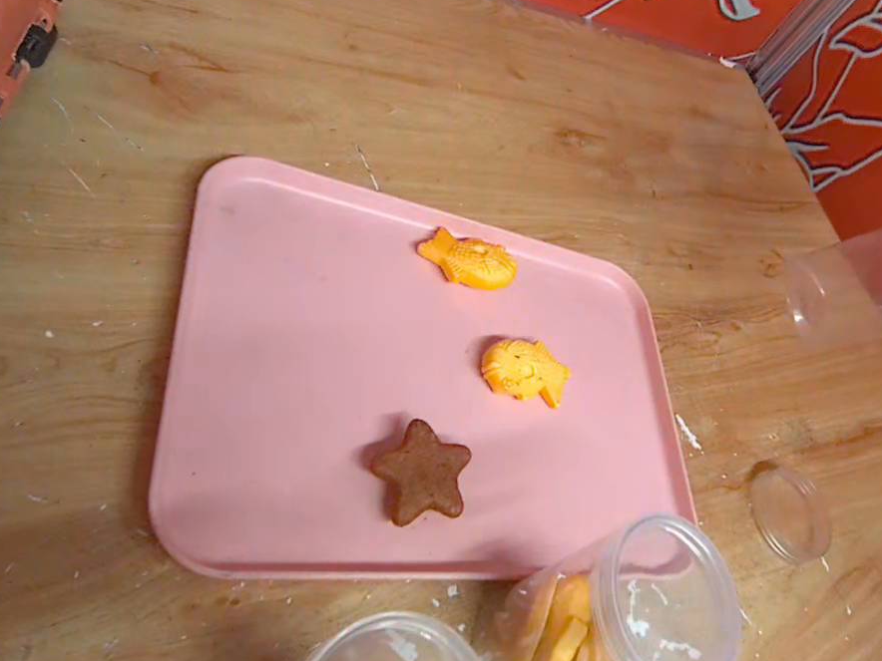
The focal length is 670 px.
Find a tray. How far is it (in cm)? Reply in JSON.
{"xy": [332, 340], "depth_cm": 36.7}
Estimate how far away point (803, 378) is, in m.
0.60
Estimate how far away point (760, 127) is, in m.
0.80
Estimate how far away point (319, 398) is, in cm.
34.7
